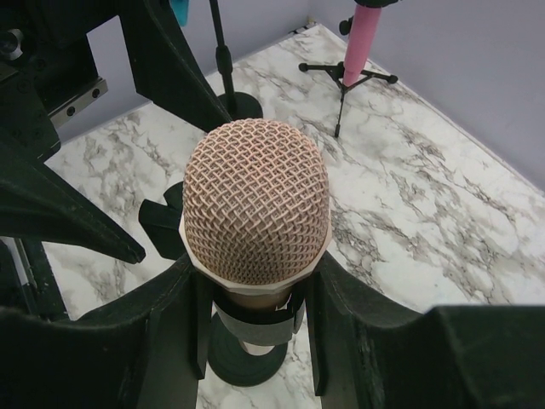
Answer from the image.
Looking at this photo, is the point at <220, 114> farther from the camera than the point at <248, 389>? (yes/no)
No
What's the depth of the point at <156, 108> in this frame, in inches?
25.9
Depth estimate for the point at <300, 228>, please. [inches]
3.6
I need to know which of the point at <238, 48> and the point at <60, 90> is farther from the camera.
point at <238, 48>
